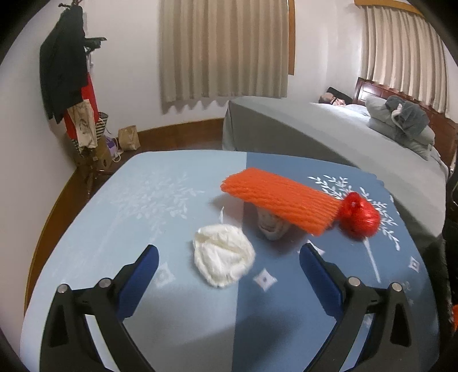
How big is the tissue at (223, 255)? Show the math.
True size ~ 5.7 cm
Edge pixels: (204, 226), (239, 279)
Size in the image = sqrt((239 - 204)**2 + (279 - 226)**2) = 64 px
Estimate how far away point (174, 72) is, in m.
1.416
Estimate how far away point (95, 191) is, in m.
1.060
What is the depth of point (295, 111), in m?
1.010
